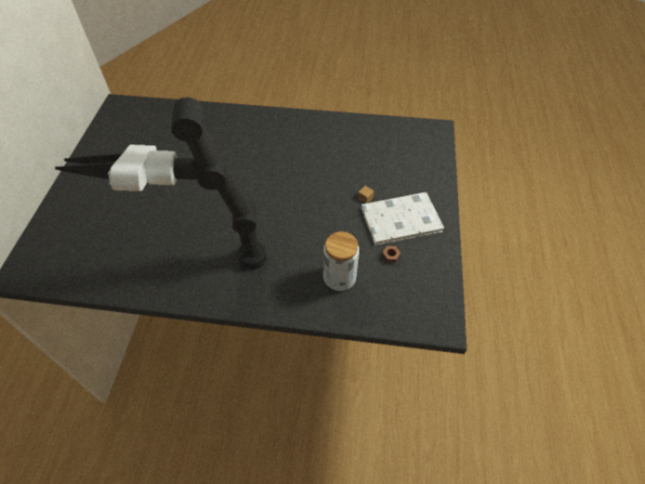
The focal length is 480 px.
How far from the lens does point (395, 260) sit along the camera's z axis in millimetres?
1215

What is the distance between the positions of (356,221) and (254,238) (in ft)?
1.002

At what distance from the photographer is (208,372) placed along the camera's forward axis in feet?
6.308

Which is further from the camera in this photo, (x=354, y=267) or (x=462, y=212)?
(x=462, y=212)

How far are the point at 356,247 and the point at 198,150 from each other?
15.96 inches

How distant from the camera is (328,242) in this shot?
3.569 feet

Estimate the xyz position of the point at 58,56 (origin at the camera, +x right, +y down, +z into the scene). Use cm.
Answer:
(-75.1, -52.8, 134.1)

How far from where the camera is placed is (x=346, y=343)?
1.999 metres

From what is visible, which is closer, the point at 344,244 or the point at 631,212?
the point at 344,244

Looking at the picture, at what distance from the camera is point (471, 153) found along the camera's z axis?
8.667 ft

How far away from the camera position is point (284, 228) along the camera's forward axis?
1289 millimetres

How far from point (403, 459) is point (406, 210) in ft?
3.170

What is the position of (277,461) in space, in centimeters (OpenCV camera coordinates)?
(-16.1, 78.1, 173.7)

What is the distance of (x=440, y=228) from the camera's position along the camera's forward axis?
4.178 ft

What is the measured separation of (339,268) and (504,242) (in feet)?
4.781

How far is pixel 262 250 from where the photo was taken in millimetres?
1206
